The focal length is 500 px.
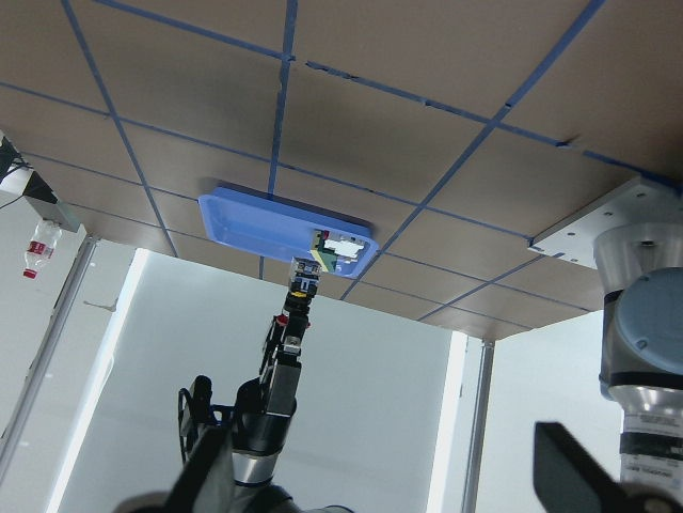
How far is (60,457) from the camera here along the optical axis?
2260 millimetres

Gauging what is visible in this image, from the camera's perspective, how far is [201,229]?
3.657 feet

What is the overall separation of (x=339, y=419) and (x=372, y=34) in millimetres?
2246

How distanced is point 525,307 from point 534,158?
62.4cm

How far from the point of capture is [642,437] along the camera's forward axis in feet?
1.642

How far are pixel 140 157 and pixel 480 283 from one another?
2.336 feet

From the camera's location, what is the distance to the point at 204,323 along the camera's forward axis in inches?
98.03

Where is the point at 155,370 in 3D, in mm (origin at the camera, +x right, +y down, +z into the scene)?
(-915, 552, 2410)

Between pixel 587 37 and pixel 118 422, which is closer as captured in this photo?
pixel 587 37

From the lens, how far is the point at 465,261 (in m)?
0.958

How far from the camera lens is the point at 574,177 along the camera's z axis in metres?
0.623

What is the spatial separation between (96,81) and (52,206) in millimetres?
715

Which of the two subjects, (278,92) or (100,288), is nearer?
(278,92)

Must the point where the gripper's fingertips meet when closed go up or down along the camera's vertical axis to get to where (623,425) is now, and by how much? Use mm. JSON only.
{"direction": "down", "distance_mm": 123}

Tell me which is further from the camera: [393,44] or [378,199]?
[378,199]

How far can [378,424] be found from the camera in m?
2.493

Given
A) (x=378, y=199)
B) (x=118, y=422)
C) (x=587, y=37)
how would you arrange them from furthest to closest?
1. (x=118, y=422)
2. (x=378, y=199)
3. (x=587, y=37)

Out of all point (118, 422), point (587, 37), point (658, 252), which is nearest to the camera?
point (587, 37)

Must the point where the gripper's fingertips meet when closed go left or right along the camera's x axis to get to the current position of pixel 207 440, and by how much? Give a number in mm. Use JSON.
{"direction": "left", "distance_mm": 49}

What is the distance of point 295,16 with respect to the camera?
0.473 meters

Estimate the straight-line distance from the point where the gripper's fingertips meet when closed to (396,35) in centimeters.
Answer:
40.8

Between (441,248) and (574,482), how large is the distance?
0.820 meters

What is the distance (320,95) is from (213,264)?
35.10 inches

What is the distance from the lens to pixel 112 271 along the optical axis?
247.8cm

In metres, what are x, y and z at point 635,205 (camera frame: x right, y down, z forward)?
(0.371, -0.065, 0.630)

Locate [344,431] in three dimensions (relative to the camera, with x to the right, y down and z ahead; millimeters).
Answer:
(2, 866, 2464)

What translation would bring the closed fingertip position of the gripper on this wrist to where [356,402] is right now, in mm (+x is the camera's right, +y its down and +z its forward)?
(55, 677, 2343)
